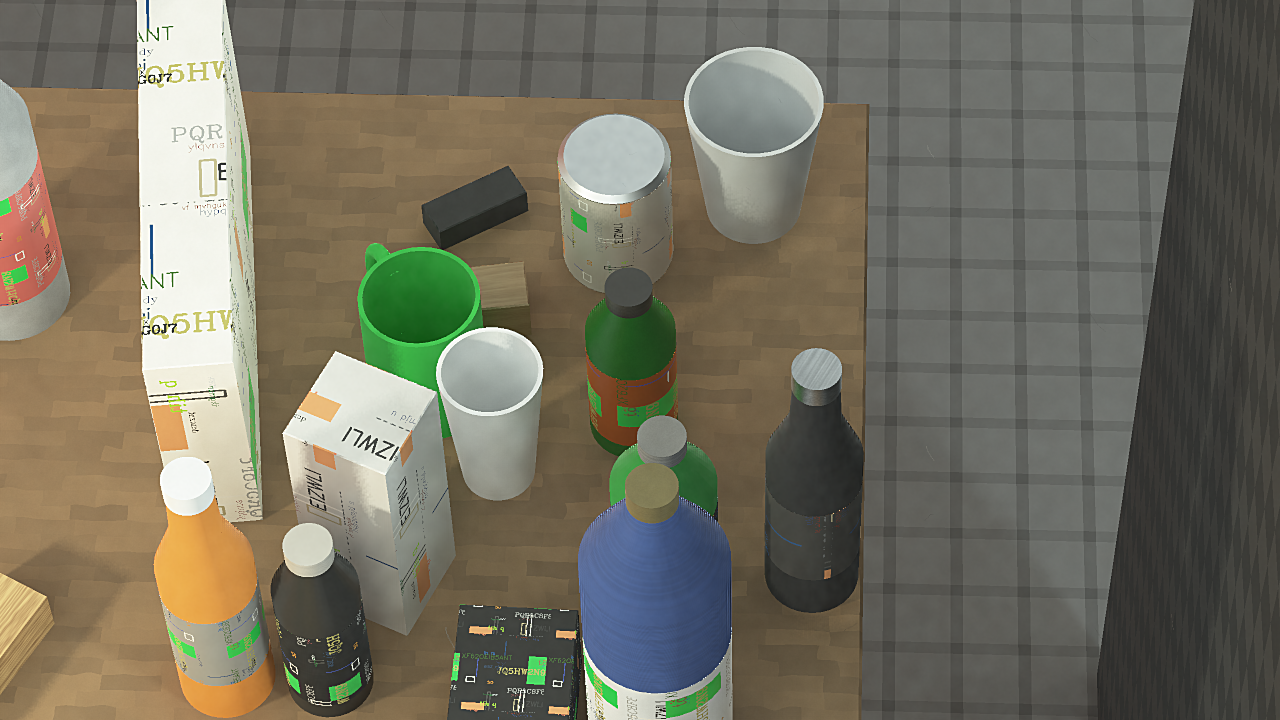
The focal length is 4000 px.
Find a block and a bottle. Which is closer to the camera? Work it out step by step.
Block: pixel (504, 296), depth ≈ 263.5 cm
Bottle: pixel (211, 598), depth ≈ 238.6 cm
Compare the depths: 238.6 < 263.5
Answer: bottle
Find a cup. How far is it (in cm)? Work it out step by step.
Pixel: (493, 408)
Endpoints: (446, 413), (539, 413)
Span in pixels = 539 - 446 = 93 px
Real span ≈ 5.9 cm
Depth = focal length · real span / span in pixels = 4000 · 5.9 / 93 = 253.8 cm
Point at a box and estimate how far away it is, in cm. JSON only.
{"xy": [198, 249], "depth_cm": 248.2}
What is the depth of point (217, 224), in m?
2.493
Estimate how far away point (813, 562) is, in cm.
248.5
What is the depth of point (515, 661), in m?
2.445
